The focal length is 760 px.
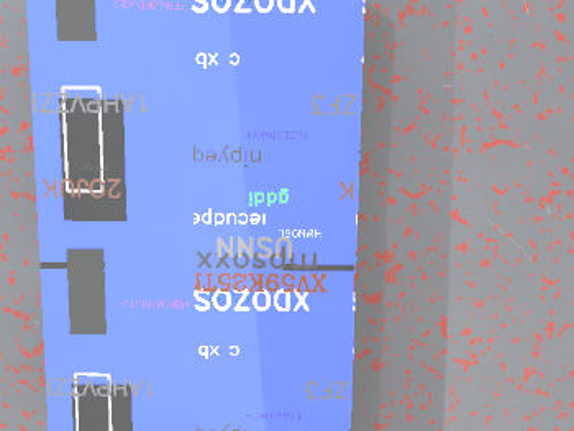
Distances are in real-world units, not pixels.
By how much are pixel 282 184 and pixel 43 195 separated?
4.27 inches

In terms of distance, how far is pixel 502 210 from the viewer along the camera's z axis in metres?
0.367

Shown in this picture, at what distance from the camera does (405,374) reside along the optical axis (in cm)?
38.0

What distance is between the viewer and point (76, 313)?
1.153ft

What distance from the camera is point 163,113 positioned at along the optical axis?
1.104 ft

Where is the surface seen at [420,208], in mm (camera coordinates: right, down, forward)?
(64, -3, 365)

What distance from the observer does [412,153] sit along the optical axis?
1.184ft

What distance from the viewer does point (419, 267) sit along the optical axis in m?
0.370

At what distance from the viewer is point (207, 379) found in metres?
0.358

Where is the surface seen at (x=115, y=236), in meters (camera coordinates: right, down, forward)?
(-0.078, 0.010, 0.346)

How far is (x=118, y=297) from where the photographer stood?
1.150ft

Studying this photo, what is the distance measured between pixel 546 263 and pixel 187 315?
6.86 inches
